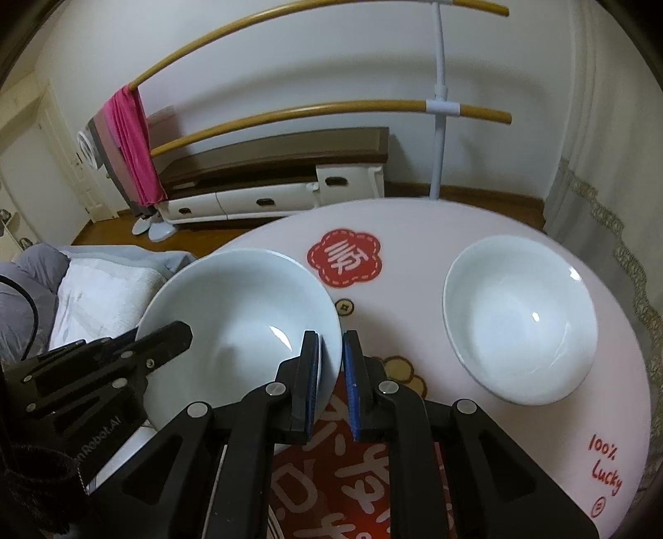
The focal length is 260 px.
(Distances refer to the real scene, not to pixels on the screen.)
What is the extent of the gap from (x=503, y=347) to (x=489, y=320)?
2.3 centimetres

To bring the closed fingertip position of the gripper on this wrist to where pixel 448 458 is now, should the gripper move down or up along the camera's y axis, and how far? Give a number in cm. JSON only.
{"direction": "down", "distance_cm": 1.7}

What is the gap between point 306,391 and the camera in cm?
7.5

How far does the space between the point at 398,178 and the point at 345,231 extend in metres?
1.277

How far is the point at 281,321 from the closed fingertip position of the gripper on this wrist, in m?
0.042

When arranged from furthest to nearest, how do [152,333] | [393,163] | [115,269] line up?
[393,163] > [115,269] > [152,333]

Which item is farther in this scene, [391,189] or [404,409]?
[391,189]

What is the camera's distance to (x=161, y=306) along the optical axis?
0.440 ft

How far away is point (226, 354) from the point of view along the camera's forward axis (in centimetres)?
15.8

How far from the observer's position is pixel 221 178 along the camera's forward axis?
4.314 ft

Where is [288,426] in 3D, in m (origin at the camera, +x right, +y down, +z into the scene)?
(-0.011, 0.044, 0.063)

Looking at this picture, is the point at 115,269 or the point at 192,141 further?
the point at 192,141

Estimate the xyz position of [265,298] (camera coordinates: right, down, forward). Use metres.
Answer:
(-0.039, 0.016, 0.159)

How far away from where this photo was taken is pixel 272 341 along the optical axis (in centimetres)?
15.9

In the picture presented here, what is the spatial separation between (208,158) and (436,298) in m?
1.557

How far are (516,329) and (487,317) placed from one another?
0.026 metres

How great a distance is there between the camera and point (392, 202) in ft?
0.924

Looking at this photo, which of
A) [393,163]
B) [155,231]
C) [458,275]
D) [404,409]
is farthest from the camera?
[155,231]

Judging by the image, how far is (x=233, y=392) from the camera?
0.147 meters

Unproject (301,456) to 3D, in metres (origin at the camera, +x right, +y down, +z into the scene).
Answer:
(-0.017, 0.123, 0.139)

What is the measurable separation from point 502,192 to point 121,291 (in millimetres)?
1886

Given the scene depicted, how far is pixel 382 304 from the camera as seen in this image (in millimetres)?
203

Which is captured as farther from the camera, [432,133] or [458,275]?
[432,133]

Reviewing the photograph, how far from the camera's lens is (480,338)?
0.514 ft

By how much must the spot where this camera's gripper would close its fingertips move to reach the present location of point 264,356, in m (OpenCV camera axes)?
(-0.042, 0.018, 0.027)

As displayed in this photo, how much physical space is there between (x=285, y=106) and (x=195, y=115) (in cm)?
61.9

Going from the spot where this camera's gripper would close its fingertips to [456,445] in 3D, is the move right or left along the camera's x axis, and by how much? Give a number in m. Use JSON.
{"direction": "right", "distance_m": 0.035}
